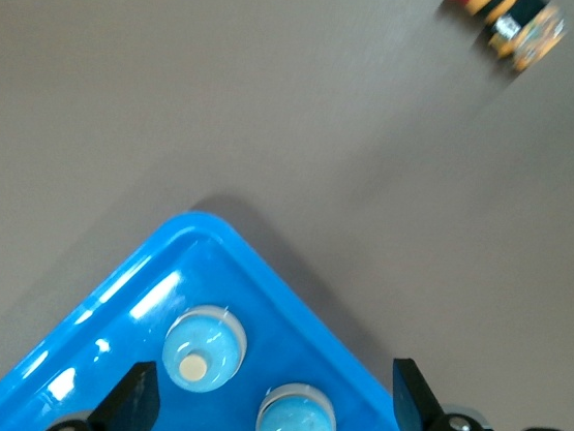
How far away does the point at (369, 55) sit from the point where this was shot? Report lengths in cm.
30.1 cm

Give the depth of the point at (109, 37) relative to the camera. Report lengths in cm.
31.3 cm

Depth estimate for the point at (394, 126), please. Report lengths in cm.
30.5 cm

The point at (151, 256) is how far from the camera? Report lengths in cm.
29.1 cm

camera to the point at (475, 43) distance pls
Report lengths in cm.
29.3 cm

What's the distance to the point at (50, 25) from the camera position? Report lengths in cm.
31.5 cm

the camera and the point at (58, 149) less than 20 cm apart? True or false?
False

